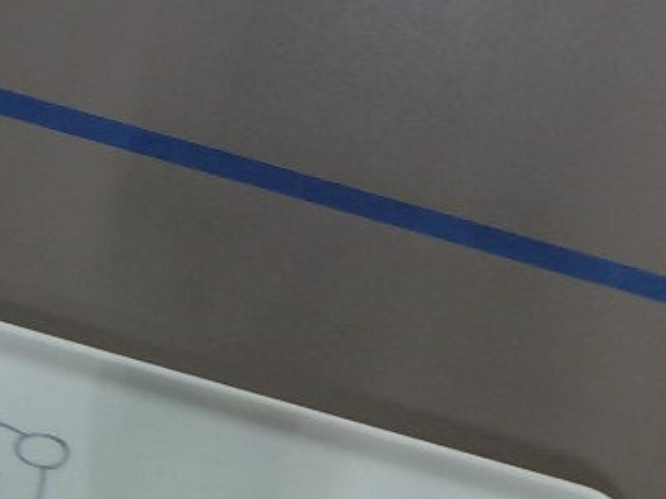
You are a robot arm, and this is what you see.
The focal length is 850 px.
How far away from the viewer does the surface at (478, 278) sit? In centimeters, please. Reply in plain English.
The distance from the camera to the surface at (478, 278) is 35.8 centimeters.
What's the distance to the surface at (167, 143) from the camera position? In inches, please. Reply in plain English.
The camera sees the surface at (167, 143) at a depth of 13.5 inches.
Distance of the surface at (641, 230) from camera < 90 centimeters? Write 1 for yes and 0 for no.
1
